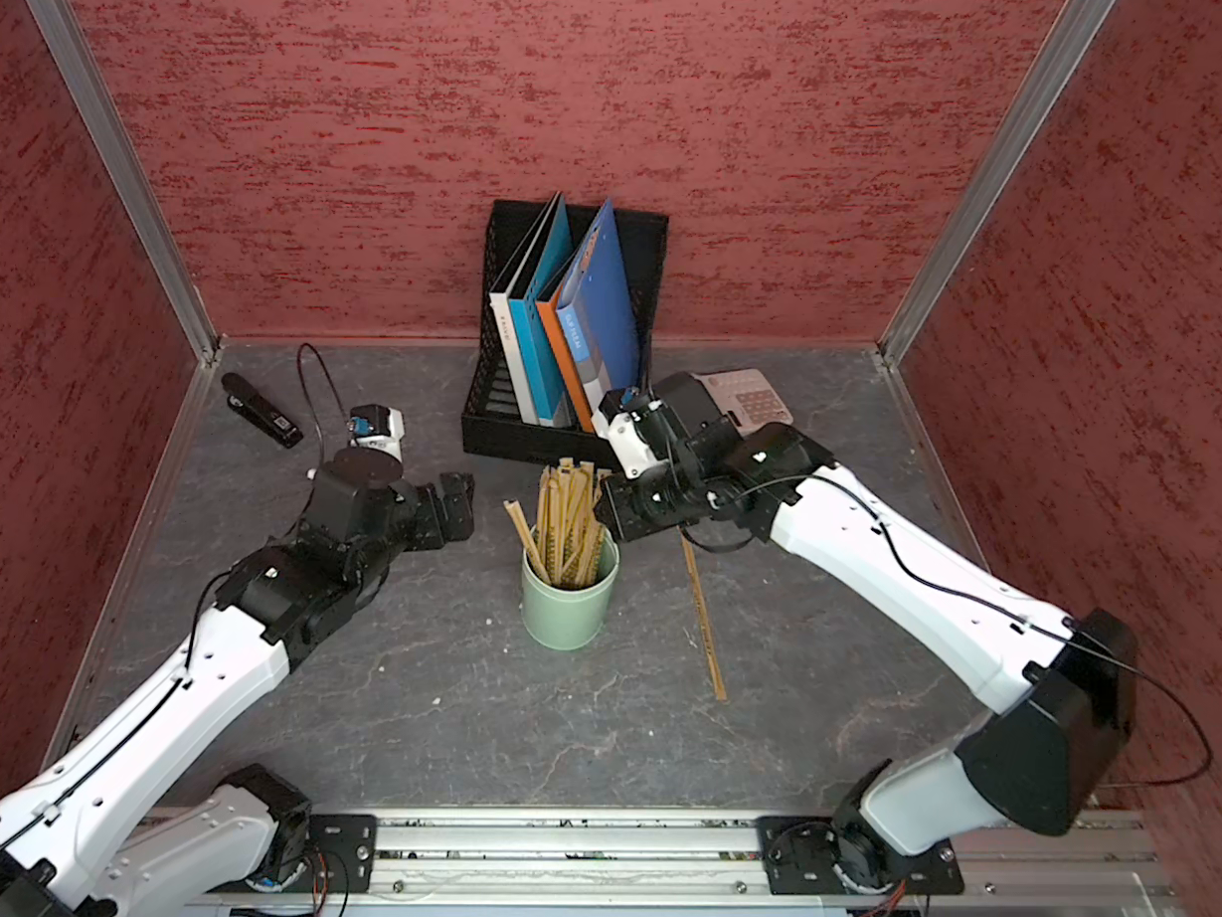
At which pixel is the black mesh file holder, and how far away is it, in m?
(492, 416), 1.154 m
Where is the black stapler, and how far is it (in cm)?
(241, 392), 111.2 cm
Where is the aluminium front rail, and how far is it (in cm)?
(462, 858), 76.7 cm
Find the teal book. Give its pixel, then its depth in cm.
(556, 253), 92.5 cm
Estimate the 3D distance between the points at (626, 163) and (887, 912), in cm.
91.6
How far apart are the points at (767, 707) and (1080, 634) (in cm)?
47.8
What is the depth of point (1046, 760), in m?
0.42
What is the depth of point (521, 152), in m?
0.98
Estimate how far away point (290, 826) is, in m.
0.66
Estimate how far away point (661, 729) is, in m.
0.84
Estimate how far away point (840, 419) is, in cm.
113.6
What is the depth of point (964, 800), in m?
0.53
